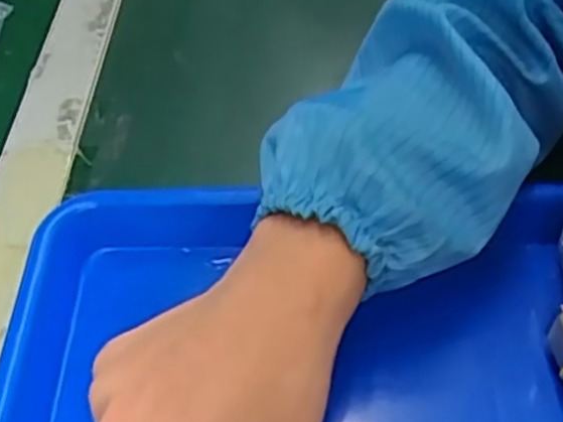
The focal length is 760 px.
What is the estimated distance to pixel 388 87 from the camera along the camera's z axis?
0.37 m

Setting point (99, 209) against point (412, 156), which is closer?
point (412, 156)

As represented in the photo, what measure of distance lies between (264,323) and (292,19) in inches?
19.24

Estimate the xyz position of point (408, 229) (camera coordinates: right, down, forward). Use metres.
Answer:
(0.051, 0.007, 0.300)

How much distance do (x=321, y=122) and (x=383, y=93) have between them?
2.01 inches

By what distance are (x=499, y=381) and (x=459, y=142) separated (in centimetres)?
10.9

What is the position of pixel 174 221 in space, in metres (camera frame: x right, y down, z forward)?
(-0.053, 0.005, 0.375)

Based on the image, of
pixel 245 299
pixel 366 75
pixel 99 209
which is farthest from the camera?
pixel 366 75

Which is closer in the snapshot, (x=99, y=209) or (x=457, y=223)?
(x=457, y=223)

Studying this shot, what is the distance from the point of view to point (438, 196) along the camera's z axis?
1.041 feet

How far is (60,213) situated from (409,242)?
16.9 cm

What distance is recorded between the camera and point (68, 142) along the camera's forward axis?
443mm

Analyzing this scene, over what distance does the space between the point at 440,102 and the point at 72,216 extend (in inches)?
7.21

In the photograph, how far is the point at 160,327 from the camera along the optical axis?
0.951ft

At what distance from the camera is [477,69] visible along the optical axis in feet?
1.10

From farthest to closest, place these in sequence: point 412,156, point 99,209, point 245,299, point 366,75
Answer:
point 366,75, point 99,209, point 412,156, point 245,299

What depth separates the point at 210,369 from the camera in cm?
26.5

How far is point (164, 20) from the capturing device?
0.58m

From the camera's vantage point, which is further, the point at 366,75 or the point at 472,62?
the point at 366,75

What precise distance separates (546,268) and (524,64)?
0.10m

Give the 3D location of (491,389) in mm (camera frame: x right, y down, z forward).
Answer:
(94, 79, 334)

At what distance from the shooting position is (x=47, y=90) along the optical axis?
469 millimetres

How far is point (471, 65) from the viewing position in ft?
1.11
